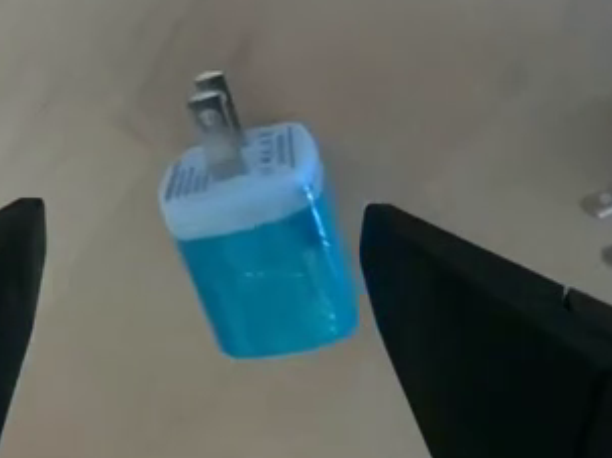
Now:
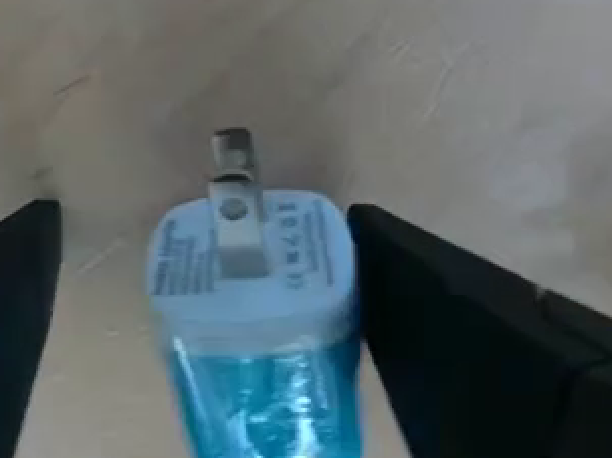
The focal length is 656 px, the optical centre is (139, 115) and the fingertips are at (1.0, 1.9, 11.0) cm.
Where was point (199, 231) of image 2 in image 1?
[198, 163]
